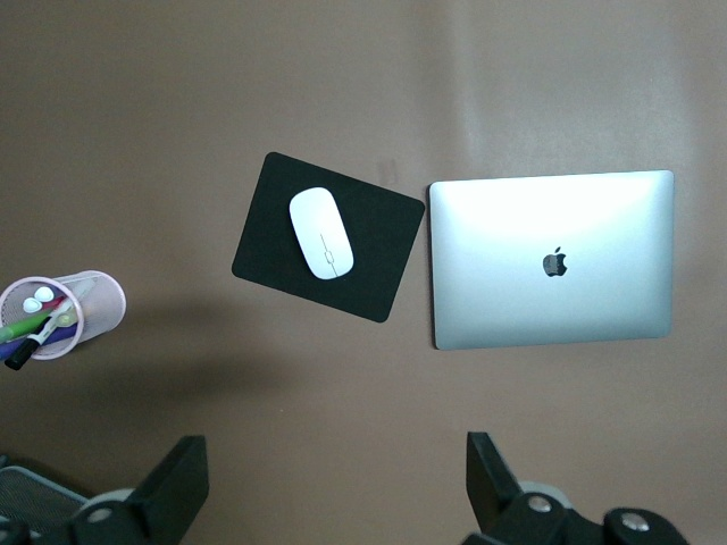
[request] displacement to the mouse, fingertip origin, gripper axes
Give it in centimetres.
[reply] left: 5.1, up: 9.8, forward: 37.1
